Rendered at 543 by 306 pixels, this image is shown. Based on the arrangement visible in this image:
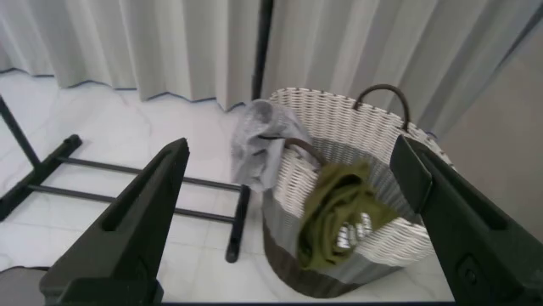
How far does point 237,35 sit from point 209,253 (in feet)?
2.955

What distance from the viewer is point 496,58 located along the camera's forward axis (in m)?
1.157

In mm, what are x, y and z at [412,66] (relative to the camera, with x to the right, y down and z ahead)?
(654, -390, 1230)

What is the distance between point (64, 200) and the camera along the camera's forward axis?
2.903ft

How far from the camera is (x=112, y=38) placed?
125.4cm

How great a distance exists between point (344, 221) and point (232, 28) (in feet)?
3.290

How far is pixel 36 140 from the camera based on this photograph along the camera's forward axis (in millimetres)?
1061

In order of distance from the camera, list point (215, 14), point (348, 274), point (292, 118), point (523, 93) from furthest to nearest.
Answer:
1. point (215, 14)
2. point (523, 93)
3. point (348, 274)
4. point (292, 118)

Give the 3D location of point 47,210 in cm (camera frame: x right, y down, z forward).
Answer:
(-70.6, 18.5, 84.7)

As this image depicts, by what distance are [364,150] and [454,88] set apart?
85.1cm

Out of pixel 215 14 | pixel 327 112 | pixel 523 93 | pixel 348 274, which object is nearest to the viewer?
pixel 348 274

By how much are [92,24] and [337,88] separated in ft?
3.849

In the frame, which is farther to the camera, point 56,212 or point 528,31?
point 528,31

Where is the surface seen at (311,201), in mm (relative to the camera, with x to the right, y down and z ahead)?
(73, 86, 470)

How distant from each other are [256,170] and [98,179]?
71.6cm

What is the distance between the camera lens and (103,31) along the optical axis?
122.3 centimetres

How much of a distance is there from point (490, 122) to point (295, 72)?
0.822m

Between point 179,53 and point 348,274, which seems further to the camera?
point 179,53

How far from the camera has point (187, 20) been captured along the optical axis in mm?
1162

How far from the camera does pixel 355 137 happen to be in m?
0.772

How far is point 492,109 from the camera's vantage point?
103.1 centimetres

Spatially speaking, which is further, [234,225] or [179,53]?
[179,53]

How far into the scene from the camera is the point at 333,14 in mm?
1122
